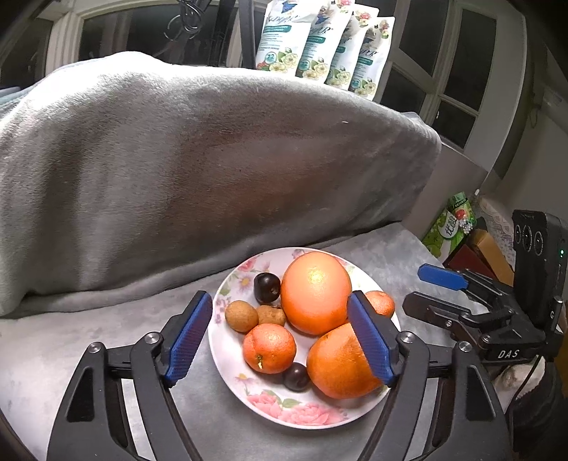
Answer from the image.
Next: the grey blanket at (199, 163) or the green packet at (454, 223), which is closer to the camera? the grey blanket
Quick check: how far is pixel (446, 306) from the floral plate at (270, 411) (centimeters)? ~14.2 cm
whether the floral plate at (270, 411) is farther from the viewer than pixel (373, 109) no
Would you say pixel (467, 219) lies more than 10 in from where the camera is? yes
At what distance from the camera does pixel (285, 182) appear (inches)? ~7.7 in
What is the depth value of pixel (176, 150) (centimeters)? ~12.1 cm
